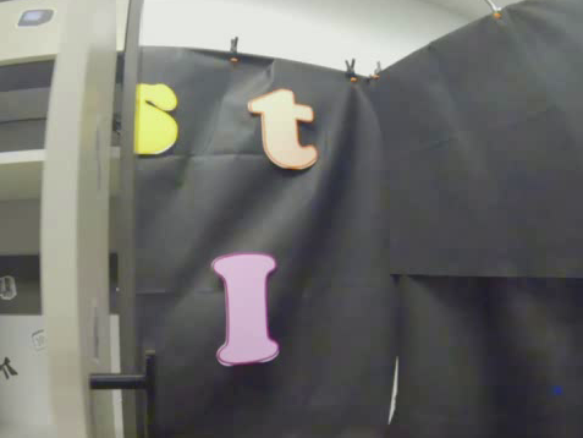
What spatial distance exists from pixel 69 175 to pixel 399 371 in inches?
46.92

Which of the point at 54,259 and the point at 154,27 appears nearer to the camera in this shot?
the point at 54,259

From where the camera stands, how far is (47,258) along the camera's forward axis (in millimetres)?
140

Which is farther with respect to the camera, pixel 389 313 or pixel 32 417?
pixel 389 313

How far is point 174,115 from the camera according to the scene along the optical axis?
105.8cm

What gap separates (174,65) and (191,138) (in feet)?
0.999

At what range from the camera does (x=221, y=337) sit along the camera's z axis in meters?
0.973

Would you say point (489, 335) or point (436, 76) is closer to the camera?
point (489, 335)

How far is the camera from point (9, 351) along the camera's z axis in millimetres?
578

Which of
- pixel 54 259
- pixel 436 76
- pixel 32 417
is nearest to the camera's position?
pixel 54 259

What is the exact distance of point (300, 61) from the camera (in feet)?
4.231

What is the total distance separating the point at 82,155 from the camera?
0.160m

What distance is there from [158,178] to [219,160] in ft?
0.584

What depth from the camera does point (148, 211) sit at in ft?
3.187

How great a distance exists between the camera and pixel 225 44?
1.220 meters

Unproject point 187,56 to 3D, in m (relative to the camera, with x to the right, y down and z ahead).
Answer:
(-0.279, -0.600, 1.133)

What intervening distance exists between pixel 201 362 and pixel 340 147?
0.837m

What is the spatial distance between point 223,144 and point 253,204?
0.693 feet

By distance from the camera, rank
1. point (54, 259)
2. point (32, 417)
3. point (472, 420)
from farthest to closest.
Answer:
point (472, 420) > point (32, 417) > point (54, 259)

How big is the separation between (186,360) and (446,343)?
0.719m

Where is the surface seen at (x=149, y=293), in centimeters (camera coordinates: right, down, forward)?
(-35.6, 20.8, 92.6)

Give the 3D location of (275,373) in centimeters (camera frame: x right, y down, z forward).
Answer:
(-2.9, 47.8, 100.8)

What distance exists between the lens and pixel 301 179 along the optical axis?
1155mm
